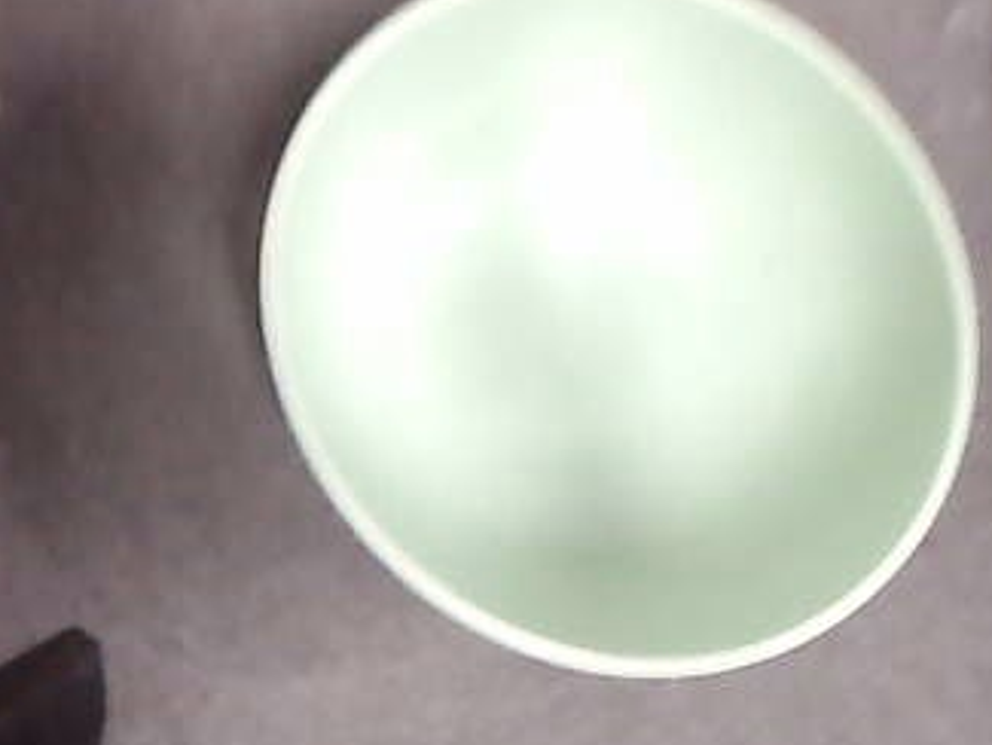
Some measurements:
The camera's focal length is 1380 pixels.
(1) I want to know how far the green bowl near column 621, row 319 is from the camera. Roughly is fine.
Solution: ~309 millimetres.
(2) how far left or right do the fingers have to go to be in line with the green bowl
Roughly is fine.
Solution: Left 1 millimetre.
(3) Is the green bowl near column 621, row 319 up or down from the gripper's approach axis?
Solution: Shift down.
